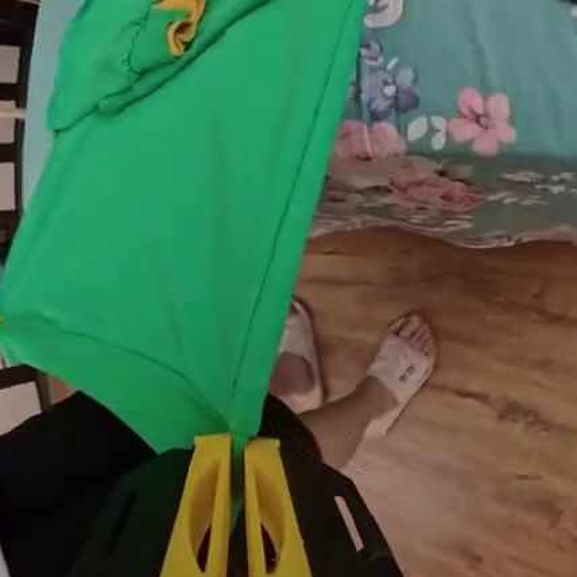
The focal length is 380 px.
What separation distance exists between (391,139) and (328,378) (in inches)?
30.01

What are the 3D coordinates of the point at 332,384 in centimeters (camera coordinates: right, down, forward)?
(11.3, 23.7, 94.5)

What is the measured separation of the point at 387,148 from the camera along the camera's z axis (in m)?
0.276

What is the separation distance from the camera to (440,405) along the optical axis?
770mm

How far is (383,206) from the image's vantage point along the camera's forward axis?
18.03 inches

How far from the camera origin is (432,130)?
24.7 cm

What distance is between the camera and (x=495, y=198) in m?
0.336

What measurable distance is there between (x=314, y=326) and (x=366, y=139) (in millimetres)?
732

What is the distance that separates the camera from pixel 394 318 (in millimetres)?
847

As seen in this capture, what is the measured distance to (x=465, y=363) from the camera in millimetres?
744

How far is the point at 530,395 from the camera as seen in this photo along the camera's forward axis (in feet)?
2.148

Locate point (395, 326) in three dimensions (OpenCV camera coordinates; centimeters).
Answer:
(22.7, 7.2, 80.9)

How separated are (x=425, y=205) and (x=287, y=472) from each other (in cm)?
38.2

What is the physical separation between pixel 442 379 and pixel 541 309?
0.824ft

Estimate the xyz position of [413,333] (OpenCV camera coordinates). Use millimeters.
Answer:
(255, 80, 773)

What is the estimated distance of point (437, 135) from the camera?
0.246 m

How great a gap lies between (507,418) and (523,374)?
96 mm
